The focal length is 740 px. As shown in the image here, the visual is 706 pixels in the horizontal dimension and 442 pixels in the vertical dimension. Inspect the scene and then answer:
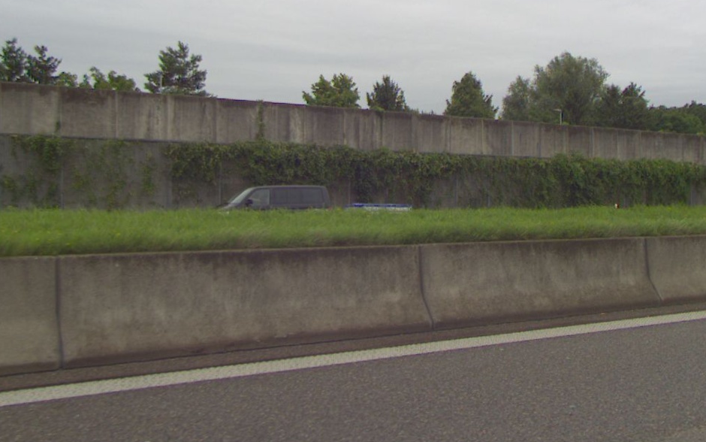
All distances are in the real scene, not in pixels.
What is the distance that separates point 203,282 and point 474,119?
41028 mm

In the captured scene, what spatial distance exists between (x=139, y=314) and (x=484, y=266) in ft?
12.3

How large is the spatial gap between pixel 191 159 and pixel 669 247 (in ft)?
95.0

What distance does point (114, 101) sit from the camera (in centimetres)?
3445

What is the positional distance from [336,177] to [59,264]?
114 feet

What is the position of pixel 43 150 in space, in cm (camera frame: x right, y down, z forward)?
(-1365, -297, 3228)

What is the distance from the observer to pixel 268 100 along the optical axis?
38590 mm

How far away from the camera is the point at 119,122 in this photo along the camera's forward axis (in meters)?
34.6

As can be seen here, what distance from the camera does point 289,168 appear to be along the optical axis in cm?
3825

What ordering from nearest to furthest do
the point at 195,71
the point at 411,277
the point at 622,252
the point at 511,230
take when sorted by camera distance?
the point at 411,277 → the point at 511,230 → the point at 622,252 → the point at 195,71

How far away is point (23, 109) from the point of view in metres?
32.4

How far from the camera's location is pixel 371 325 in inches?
279

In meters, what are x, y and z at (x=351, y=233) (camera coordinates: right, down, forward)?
(-0.02, 0.12, 7.41)

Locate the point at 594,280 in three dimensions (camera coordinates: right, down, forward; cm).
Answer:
(287, 67, 890)

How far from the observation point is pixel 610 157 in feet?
168

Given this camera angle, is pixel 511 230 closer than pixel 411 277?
No

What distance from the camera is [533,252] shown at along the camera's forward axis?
8475 millimetres

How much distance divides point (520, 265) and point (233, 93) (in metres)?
31.0

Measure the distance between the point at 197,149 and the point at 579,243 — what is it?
29.2 meters

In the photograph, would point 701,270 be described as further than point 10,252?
Yes

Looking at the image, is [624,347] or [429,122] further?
[429,122]

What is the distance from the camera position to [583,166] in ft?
163

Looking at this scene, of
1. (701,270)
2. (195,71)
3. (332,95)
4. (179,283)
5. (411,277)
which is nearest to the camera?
(179,283)
